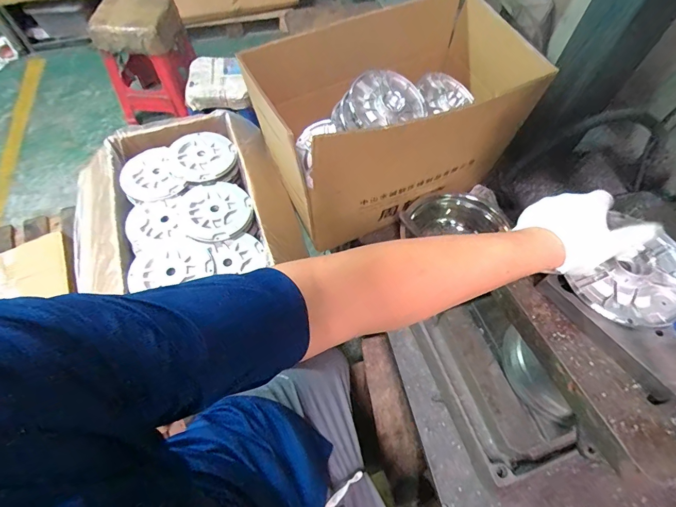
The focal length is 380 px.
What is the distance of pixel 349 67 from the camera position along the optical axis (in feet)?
2.703

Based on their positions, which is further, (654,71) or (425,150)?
(654,71)

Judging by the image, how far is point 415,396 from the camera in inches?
25.72

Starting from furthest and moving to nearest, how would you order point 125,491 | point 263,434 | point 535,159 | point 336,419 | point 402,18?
point 535,159, point 402,18, point 336,419, point 263,434, point 125,491

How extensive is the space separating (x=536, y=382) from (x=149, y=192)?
0.756 m

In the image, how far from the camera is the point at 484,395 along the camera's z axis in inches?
23.67

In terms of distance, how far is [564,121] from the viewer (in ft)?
2.518

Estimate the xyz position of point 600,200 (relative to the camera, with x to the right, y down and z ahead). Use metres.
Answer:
(0.280, -0.057, 0.405)

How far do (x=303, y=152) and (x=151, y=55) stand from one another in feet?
4.467

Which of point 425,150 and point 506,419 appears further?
point 425,150

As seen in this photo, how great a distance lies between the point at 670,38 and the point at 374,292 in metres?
1.142

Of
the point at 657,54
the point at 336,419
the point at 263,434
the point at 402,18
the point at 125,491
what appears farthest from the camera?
the point at 657,54

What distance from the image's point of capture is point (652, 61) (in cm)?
96.6

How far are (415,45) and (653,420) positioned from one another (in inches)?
29.69

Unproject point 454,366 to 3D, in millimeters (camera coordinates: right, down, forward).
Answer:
(199, 193, 647)

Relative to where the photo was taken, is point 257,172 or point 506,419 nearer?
point 506,419

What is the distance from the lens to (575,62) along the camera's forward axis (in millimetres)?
720

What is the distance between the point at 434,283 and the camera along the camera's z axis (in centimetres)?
33.9

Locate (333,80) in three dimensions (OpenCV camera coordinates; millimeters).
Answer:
(-11, -384, 839)

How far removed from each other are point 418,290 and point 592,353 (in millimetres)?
208

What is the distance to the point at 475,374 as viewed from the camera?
620mm

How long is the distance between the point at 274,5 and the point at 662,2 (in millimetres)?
2096

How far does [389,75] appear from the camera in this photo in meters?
0.645
